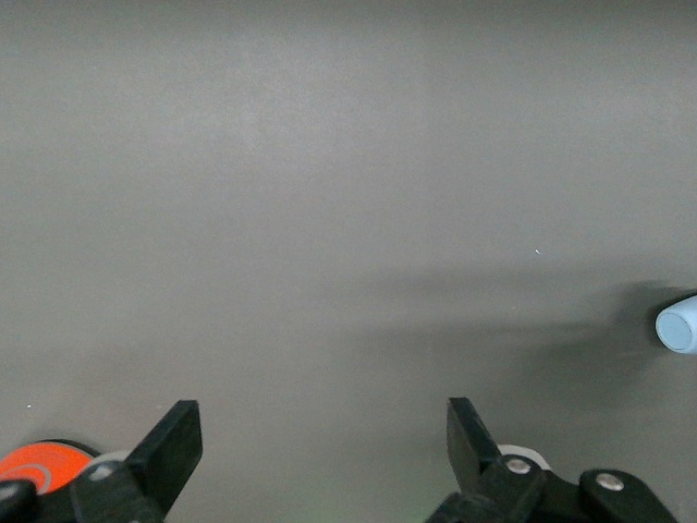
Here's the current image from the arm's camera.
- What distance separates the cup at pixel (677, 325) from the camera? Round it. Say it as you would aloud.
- fifty centimetres
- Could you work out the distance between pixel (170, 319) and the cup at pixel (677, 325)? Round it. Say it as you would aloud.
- sixty-three centimetres
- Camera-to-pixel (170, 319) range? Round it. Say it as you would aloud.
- fifty-six centimetres
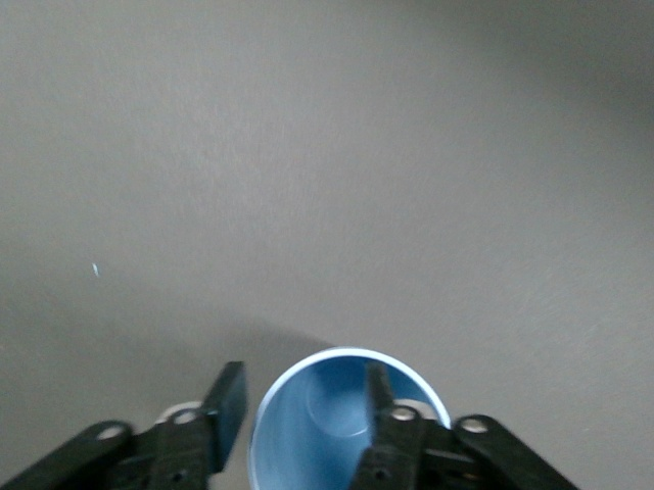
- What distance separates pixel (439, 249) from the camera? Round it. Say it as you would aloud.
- twenty-seven centimetres
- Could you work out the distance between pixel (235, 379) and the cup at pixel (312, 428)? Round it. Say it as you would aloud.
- nine centimetres
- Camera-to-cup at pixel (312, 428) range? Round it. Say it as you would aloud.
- twenty-two centimetres
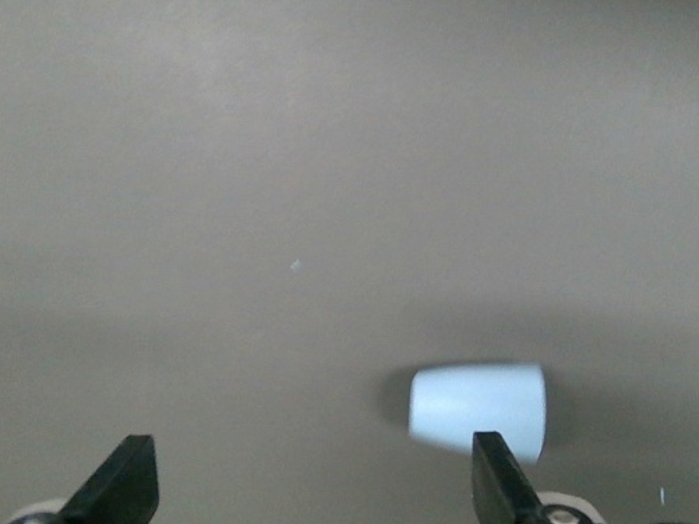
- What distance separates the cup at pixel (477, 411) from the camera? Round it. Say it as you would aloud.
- forty-five centimetres
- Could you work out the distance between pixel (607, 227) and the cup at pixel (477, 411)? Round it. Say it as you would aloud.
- nineteen centimetres
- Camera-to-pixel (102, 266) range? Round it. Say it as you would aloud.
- fifty-one centimetres
